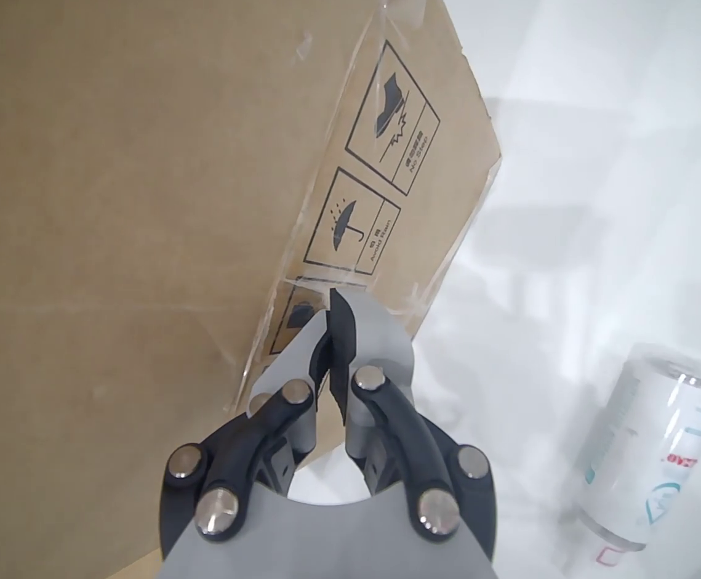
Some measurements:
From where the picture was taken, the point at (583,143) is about 179 mm away.
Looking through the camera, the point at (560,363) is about 184 mm away.
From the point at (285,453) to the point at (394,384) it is 35 mm.
